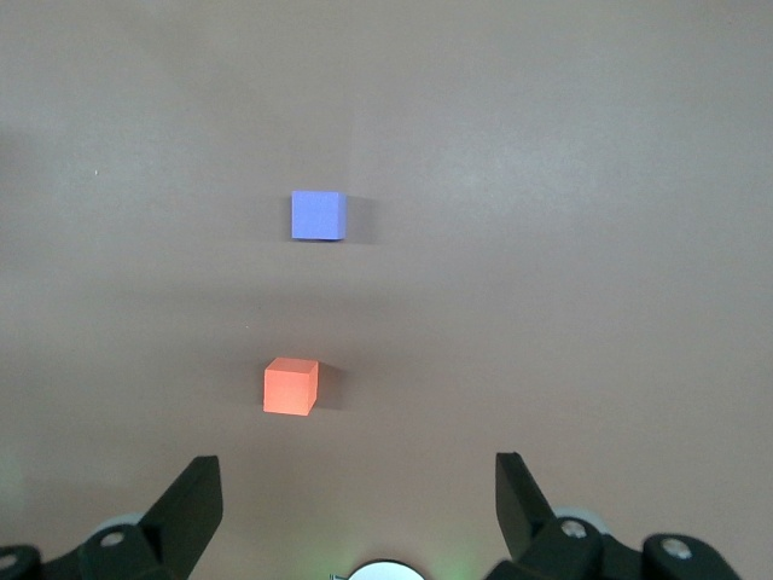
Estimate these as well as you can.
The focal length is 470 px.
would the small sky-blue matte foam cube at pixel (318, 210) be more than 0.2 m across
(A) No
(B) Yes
(A) No
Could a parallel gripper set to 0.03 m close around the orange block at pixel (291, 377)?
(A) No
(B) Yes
(A) No
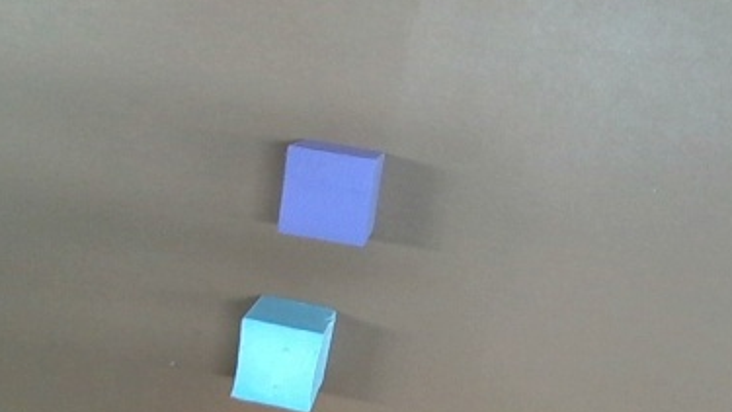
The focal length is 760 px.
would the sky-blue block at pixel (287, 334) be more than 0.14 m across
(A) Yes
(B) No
(B) No
